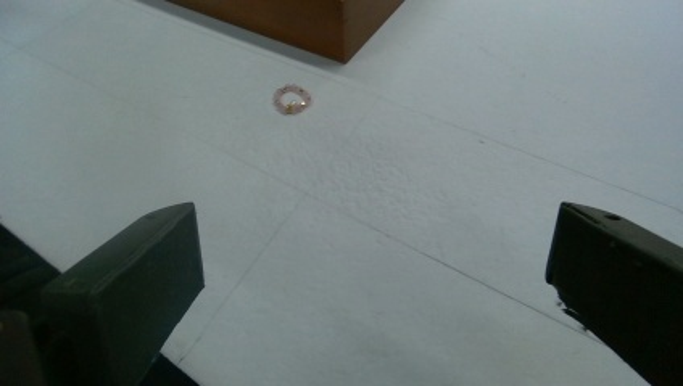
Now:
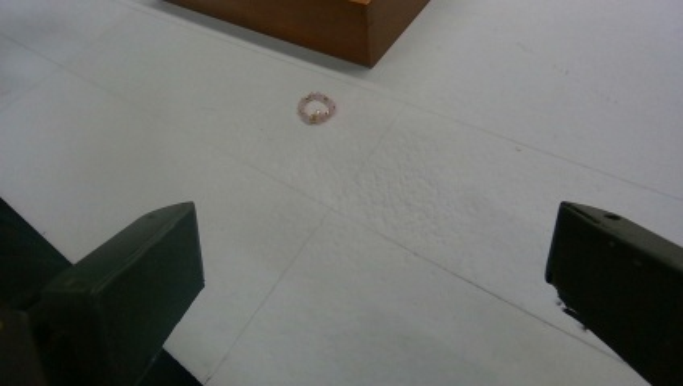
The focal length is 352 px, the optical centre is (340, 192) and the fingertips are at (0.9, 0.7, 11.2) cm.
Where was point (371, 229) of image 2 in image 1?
[345, 212]
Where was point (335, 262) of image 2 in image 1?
[311, 244]
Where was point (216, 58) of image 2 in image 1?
[190, 48]
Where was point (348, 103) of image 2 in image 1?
[323, 95]
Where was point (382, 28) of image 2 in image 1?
[357, 26]
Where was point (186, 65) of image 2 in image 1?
[158, 53]
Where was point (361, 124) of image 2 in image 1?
[335, 115]
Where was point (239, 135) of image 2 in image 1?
[214, 123]
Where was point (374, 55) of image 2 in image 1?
[348, 52]
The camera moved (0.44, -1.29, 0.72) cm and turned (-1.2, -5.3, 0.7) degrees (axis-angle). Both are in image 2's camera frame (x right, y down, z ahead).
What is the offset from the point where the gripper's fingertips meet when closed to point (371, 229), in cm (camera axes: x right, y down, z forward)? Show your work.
Match in image 1: (345, 212)
Lens distortion: small
Corrected for the turn = (345, 212) rotated by (1.2, 5.3, -0.7) degrees = (378, 204)
Parallax in y = 204 − 229 = -25 px
Pixels from centre = 204 − 192 = 12 px
Depth = (focal length × move down − pixels from centre × move ahead) ÷ parallax = (352 × (-1.29) − 12 × 0.72) ÷ (-25) = (-454.08 − 8.64) ÷ (-25) = -462.72 ÷ (-25) = 18.5 cm
Right of the camera = (x − centre x) × depth ÷ focal length = (371 − 340) × 18.5 ÷ 352 = 1.6 cm
Down from the camera = (y − centre y) × depth ÷ focal length = (229 − 192) × 18.5 ÷ 352 = 1.9 cm
From the fingertips = (right, down, depth) − fingertips = (1.6, 1.9, 18.5) − (0.9, 0.7, 11.2) = (0.7, 1.2, 7.3) cm
If I closed now, would that point be between the fingertips? no
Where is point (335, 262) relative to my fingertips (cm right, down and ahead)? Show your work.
Match in image 1: (311, 244)
Lens distortion: small
Corrected for the turn = (311, 244) rotated by (1.2, 5.3, -0.7) degrees = (344, 236)
Parallax in y = 236 − 262 = -26 px
Pixels from centre = 236 − 192 = 44 px
Depth = (focal length × move down − pixels from centre × move ahead) ÷ parallax = (352 × (-1.29) − 44 × 0.72) ÷ (-26) = (-454.08 − 31.68) ÷ (-26) = -485.76 ÷ (-26) = 18.7 cm
Right of the camera = (x − centre x) × depth ÷ focal length = (335 − 340) × 18.7 ÷ 352 = -0.3 cm
Down from the camera = (y − centre y) × depth ÷ focal length = (262 − 192) × 18.7 ÷ 352 = 3.7 cm
From the fingertips = (right, down, depth) − fingertips = (-0.3, 3.7, 18.7) − (0.9, 0.7, 11.2) = (-1.2, 3.0, 7.5) cm
If I closed now, would that point be between the fingertips? no
